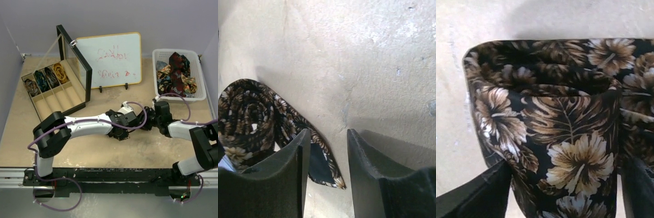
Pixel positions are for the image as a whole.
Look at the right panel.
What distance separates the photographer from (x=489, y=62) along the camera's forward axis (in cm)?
15.2

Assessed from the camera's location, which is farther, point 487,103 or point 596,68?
point 596,68

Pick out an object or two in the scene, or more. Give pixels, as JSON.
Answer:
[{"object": "ties", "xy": [580, 132]}]

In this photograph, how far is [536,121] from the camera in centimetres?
11.6

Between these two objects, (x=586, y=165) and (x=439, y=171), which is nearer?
(x=586, y=165)

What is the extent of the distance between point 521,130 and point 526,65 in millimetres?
50

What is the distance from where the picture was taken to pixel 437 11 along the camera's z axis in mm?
206

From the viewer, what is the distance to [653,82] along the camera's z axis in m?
0.143

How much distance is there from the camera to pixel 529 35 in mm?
177

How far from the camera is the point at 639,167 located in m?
0.128

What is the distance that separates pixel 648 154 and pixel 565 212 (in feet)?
0.191

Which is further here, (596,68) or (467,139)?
(467,139)

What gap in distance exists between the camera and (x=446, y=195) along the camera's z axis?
100mm

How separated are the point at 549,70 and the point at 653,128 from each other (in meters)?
0.062

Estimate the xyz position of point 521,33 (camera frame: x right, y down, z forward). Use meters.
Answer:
(-0.013, -0.044, 0.180)

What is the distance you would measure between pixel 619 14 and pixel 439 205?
11.6cm

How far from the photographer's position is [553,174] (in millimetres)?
121

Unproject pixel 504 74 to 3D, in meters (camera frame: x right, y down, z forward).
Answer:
(-0.019, -0.017, 0.151)
